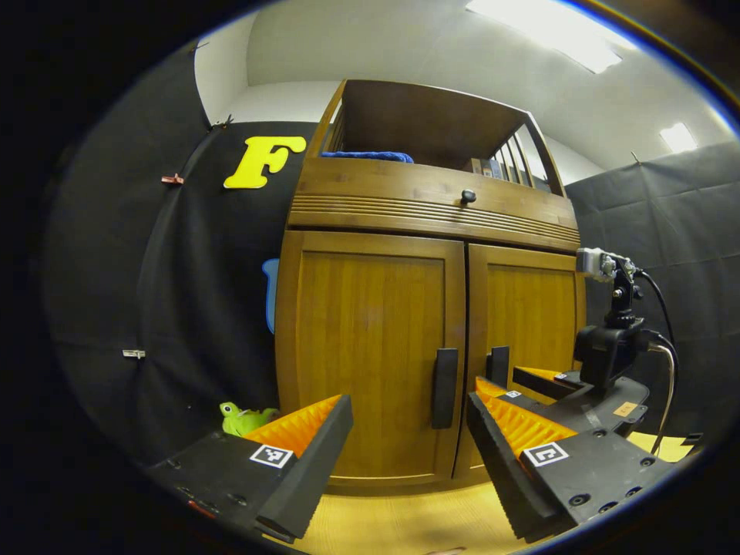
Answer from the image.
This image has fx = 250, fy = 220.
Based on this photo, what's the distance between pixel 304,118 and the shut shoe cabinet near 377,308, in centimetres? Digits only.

118.4

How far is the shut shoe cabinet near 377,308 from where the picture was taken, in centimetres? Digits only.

35.5

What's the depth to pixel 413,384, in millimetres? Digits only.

338

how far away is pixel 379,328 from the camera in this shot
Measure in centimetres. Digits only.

35.1

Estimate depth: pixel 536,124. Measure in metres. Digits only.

0.527

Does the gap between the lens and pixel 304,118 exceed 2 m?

no

